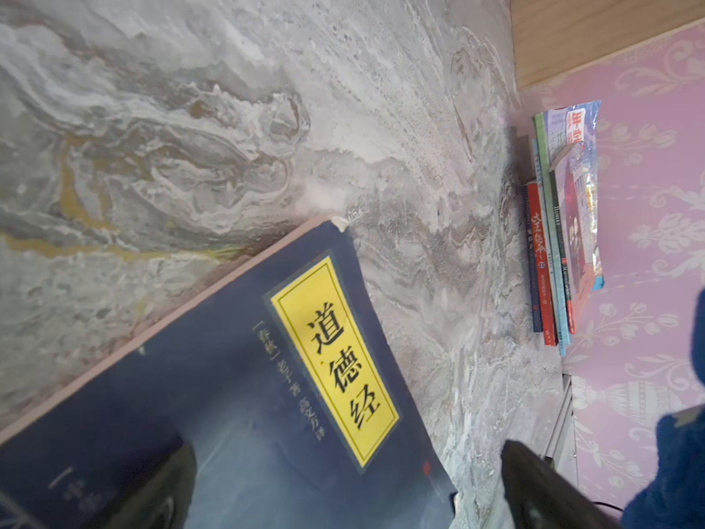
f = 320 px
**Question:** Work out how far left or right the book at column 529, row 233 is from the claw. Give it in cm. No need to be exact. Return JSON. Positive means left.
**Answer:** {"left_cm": -24}

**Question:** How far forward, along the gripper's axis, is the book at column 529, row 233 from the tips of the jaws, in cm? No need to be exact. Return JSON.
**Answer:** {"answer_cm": 33}

